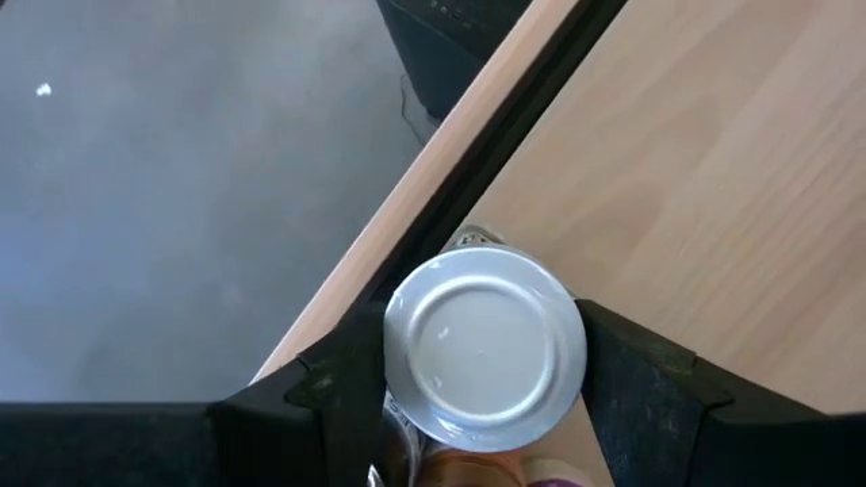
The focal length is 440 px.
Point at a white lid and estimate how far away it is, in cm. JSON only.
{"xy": [485, 340], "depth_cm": 8.9}
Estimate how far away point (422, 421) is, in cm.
9.2
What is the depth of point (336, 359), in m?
0.073
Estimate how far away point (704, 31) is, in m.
0.198
